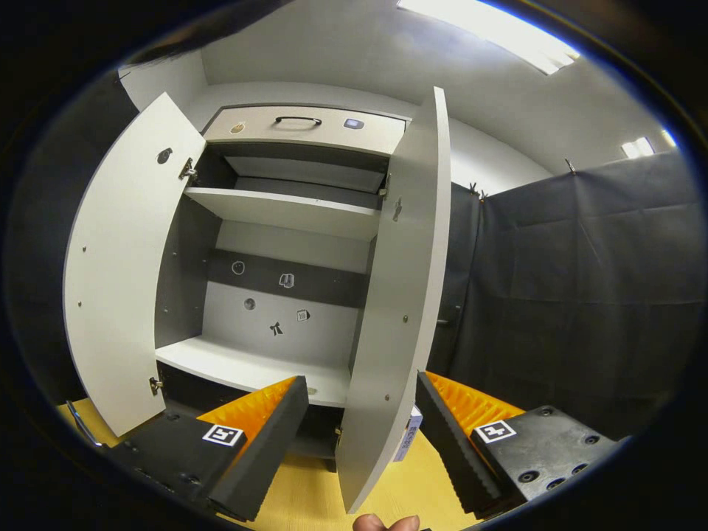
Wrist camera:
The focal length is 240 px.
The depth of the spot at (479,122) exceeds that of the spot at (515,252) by 135 centimetres.
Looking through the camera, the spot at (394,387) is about 20 centimetres away.
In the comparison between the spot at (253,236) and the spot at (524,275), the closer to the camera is the spot at (253,236).
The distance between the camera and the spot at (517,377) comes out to 71 centimetres.
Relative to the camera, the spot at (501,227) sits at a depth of 107 centimetres.
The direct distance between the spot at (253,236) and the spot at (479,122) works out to 331 centimetres.
